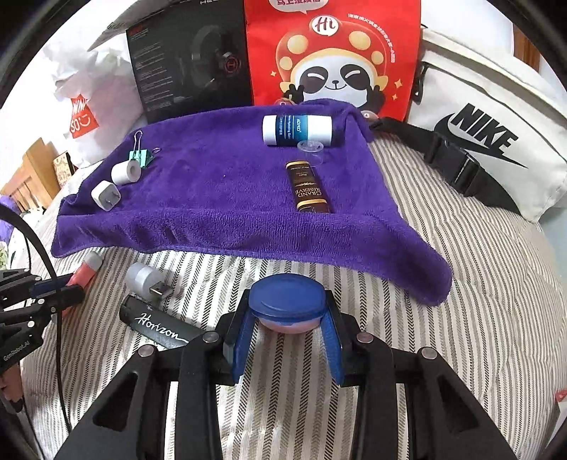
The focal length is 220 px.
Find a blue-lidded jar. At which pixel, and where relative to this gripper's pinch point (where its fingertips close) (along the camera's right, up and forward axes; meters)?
(287, 304), offset (-0.001, 0.007, -0.033)

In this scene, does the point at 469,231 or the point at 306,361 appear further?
the point at 469,231

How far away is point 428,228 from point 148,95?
444 mm

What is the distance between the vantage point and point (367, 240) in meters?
0.118

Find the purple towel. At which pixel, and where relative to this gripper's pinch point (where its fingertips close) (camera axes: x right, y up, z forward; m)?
[220,198], offset (-0.060, 0.073, 0.052)

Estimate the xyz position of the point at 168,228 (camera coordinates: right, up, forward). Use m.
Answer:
(-0.078, 0.008, 0.128)

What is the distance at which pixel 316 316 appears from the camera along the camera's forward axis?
3.76 inches

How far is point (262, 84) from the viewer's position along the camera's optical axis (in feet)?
0.790

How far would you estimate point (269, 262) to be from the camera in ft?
0.475

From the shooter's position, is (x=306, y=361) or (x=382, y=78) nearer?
(x=306, y=361)

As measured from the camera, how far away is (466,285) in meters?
0.124

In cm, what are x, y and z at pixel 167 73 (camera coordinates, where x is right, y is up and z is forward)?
(-19.1, 26.5, 22.8)

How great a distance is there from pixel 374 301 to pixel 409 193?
0.126m

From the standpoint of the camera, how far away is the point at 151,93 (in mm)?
251

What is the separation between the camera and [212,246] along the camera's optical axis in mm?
142

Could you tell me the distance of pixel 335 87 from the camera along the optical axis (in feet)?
0.759

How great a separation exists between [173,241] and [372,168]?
156 mm

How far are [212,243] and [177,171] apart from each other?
13.7 cm

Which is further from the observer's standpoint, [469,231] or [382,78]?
[382,78]
